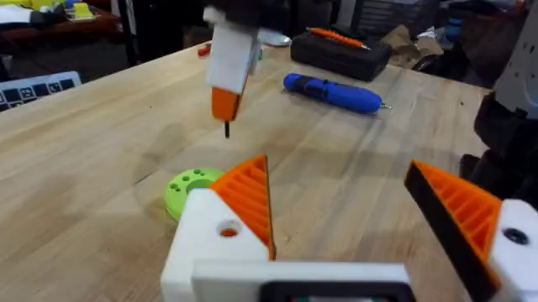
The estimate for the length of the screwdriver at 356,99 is 23.5 cm.
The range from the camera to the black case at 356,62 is 74.3 cm.
